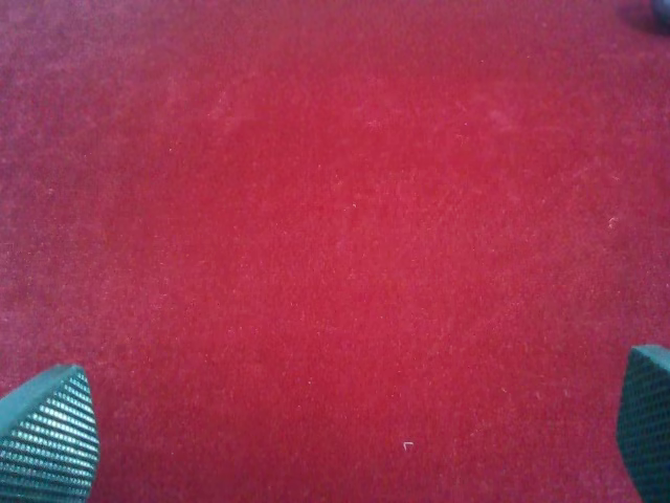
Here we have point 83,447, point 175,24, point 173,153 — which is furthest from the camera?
point 175,24

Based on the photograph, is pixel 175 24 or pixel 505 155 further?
pixel 175 24

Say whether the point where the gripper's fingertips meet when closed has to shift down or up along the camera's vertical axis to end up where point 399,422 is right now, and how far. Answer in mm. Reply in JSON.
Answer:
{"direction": "down", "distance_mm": 62}

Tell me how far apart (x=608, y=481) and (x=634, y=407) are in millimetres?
246

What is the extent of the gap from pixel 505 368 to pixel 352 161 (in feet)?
0.562

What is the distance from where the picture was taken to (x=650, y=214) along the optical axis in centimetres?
41.9

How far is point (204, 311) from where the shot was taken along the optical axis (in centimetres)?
37.5

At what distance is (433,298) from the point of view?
1.251 feet

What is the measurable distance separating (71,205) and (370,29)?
26.3cm

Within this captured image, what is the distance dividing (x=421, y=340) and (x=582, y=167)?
0.577 ft

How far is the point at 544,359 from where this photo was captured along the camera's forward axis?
14.24 inches

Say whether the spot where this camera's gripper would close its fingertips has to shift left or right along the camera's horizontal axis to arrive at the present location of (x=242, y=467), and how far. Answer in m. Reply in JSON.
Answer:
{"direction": "left", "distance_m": 0.052}

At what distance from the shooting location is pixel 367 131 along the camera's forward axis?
45.2 centimetres

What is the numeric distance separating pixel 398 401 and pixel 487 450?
0.169ft

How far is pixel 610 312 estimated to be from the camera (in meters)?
0.380

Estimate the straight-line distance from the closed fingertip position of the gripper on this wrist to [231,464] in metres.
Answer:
0.230

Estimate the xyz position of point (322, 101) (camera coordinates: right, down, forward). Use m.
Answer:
(-0.011, -0.111, 0.468)

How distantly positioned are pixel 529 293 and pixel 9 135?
36.5 centimetres

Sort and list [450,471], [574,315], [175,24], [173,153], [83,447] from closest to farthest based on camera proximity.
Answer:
[83,447]
[450,471]
[574,315]
[173,153]
[175,24]

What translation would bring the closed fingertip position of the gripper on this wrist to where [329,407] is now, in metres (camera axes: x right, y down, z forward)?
(-0.009, 0.055, 0.224)

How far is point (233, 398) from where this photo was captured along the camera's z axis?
13.64 inches

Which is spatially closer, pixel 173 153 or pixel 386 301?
pixel 386 301

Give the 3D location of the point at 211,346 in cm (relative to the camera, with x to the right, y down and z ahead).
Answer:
(-7.2, 5.3, 36.3)

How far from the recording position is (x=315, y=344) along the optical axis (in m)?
0.364

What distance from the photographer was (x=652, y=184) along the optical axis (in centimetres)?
43.1

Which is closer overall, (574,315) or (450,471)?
(450,471)

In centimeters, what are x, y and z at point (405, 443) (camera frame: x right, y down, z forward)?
(3.5, 9.9, 33.4)
